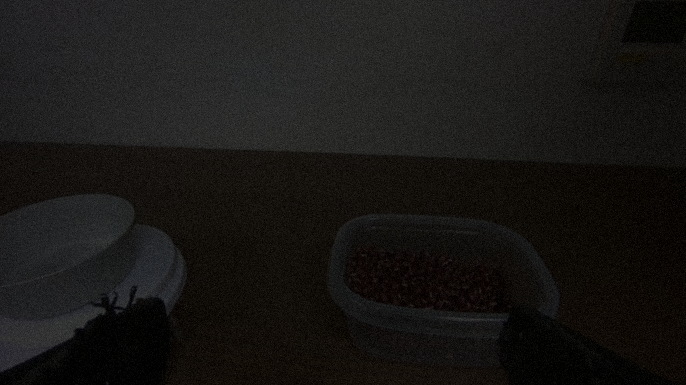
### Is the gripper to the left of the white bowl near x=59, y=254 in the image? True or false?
False.

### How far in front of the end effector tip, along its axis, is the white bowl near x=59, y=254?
7.5 in.

